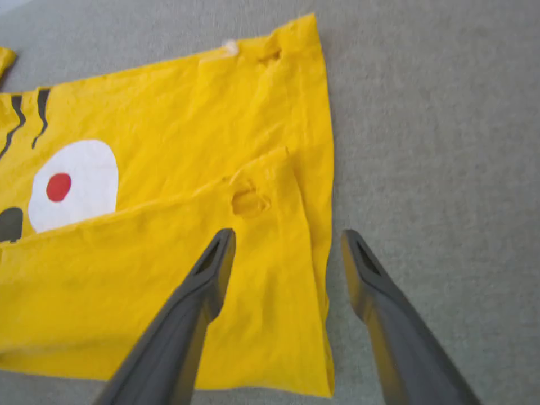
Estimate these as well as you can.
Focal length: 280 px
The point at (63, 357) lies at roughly 7.1 inches from the camera.
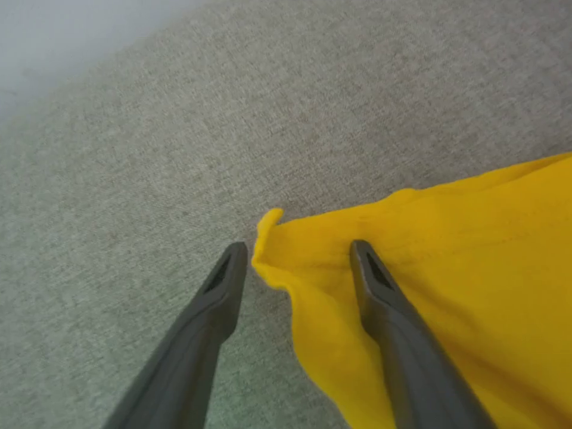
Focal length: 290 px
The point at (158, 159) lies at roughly 5.5 inches from the camera.
